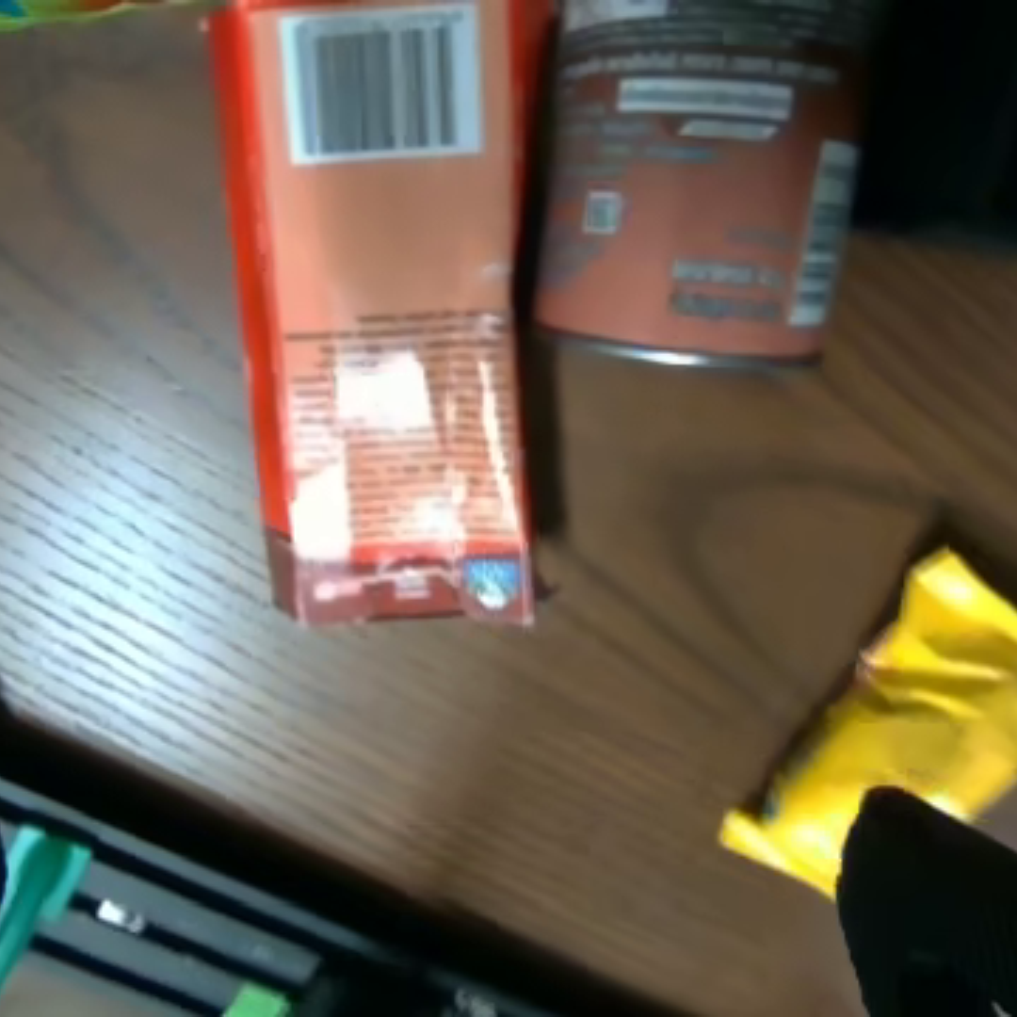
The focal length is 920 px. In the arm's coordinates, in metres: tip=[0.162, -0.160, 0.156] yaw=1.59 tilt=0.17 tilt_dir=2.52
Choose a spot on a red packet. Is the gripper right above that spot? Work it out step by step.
Red packet: pixel (382, 314)
Going straight down, the gripper lands at: (357, 486)
Gap right in the picture ≈ 0.007 m
Gap up in the picture ≈ 0.039 m
Picture right, in the arm's axes = (cos(yaw), sin(yaw)) = (cos(1.59), sin(1.59)) = (-0.019, 1.000)
Picture up, in the arm's axes = (-sin(yaw), cos(yaw)) = (-1.000, -0.019)
Move = gap right × picture right + gap up × picture up = 0.007 × (-0.019, 1.000) + 0.039 × (-1.000, -0.019) = (-0.039, 0.006) m
Target = tip + move = (0.162, -0.160) + (-0.039, 0.006) = (0.123, -0.154) m
Distance to move = √((-0.039)² + 0.006²) = 0.039 m
Lined up (within 0.02 m)? 0.039 ≥ 0.02, so no
